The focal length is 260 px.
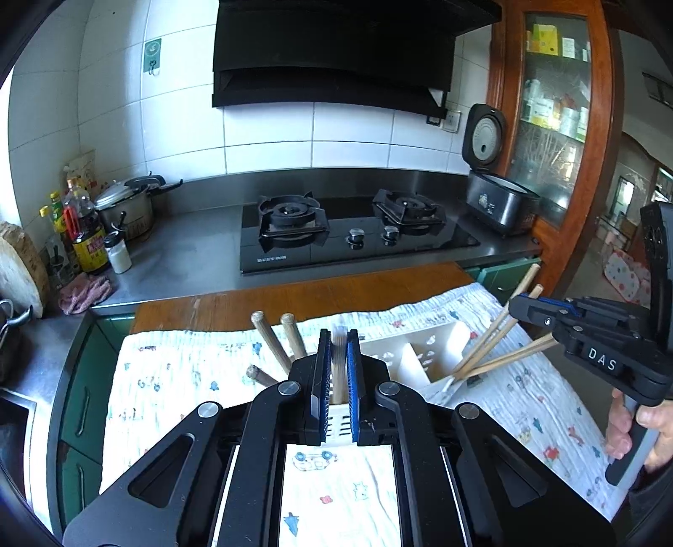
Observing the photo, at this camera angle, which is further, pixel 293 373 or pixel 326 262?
pixel 326 262

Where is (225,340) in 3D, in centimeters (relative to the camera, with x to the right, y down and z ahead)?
(-19.3, 11.5, 39.8)

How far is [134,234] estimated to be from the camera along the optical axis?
658 millimetres

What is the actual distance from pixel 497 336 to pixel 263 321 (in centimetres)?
22.0

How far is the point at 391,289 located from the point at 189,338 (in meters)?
0.412

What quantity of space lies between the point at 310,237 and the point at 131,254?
56.7cm

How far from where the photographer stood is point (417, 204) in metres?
0.875

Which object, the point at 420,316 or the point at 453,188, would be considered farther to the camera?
the point at 453,188

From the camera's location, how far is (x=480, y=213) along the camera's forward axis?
2.952 feet

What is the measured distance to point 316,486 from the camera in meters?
0.225

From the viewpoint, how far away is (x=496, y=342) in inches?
8.71

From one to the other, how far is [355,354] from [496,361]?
0.641 feet

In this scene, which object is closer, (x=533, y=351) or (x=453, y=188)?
(x=533, y=351)

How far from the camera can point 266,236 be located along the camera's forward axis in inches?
27.70

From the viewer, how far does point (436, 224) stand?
2.851 feet

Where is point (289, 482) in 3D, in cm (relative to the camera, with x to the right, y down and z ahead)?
(-5.8, 24.7, 22.6)

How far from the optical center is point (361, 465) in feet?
0.823
